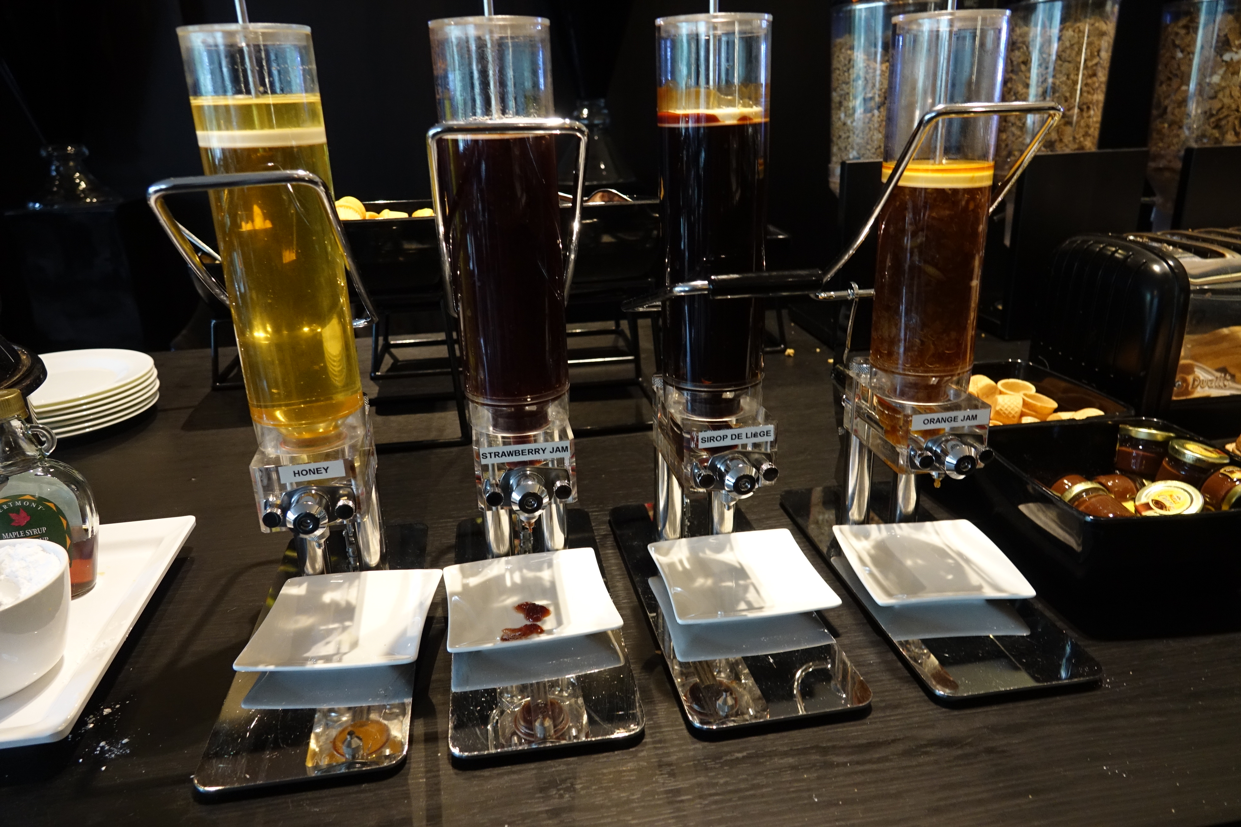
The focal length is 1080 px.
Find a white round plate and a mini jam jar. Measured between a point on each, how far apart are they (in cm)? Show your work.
White round plate: at (88, 375), depth ≈ 122.7 cm
Mini jam jar: at (1094, 501), depth ≈ 82.8 cm
Offset across the image ≈ 97.4 cm
Depth offset = 122.7 - 82.8 = 39.9 cm
Distance = sqrt(offset across the image^2 + depth offset^2) = sqrt(97.4^2 + 39.9^2) = 105.3 cm
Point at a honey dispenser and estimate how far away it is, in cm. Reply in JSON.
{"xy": [284, 378], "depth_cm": 73.1}
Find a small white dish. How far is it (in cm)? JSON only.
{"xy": [343, 621], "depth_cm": 74.7}
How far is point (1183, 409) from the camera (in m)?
1.053
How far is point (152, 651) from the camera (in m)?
0.780
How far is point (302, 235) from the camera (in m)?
0.713
